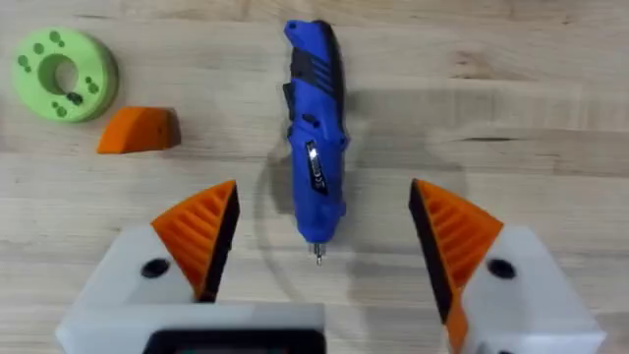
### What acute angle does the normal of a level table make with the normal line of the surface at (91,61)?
3°.

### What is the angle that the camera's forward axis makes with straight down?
7°.

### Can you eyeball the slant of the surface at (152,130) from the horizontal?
88°.

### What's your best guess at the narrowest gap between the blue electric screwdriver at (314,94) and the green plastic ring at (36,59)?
0.163 metres.

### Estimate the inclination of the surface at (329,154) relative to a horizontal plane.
28°.

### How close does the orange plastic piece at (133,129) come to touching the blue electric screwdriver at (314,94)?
0.112 metres.

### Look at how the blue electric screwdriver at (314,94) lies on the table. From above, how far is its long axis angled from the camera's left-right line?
85°.

